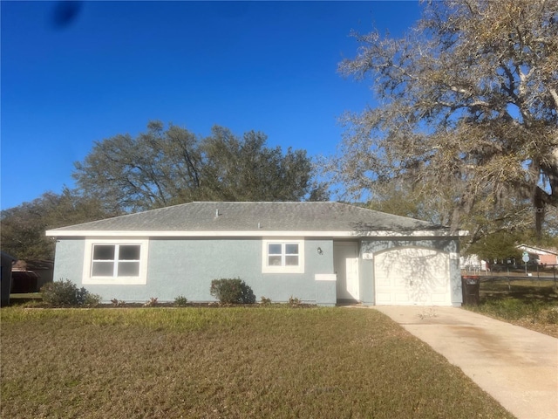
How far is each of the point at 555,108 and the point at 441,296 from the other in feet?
22.6

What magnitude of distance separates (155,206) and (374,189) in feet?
80.3

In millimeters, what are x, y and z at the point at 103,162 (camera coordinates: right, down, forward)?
(-14394, -3822, 33375)

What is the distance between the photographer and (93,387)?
17.9 feet

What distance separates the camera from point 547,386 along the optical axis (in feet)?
18.7

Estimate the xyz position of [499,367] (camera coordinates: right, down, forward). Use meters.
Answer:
(3.60, 2.57, 6.65)

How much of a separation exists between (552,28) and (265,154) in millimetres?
22121

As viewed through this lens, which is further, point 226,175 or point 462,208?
point 226,175

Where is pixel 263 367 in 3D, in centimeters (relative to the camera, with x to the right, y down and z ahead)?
(-24, 244, 629)

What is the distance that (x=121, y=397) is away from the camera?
200 inches

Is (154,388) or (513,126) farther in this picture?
(513,126)

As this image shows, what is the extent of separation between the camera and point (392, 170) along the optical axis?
1192cm

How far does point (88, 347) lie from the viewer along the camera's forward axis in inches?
299

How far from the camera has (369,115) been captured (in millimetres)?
12102

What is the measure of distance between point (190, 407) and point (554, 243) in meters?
38.4

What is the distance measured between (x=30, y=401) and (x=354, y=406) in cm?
397

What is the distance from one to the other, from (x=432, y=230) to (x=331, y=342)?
25.1ft

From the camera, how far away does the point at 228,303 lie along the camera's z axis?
1362 centimetres

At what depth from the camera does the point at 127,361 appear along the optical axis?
6.64 m

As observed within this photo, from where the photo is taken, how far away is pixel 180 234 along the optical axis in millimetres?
14367

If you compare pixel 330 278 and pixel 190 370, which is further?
pixel 330 278

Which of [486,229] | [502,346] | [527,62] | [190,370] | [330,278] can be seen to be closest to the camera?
[190,370]

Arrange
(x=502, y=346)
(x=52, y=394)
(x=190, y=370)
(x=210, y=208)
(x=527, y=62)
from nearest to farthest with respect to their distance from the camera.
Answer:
(x=52, y=394) < (x=190, y=370) < (x=502, y=346) < (x=527, y=62) < (x=210, y=208)
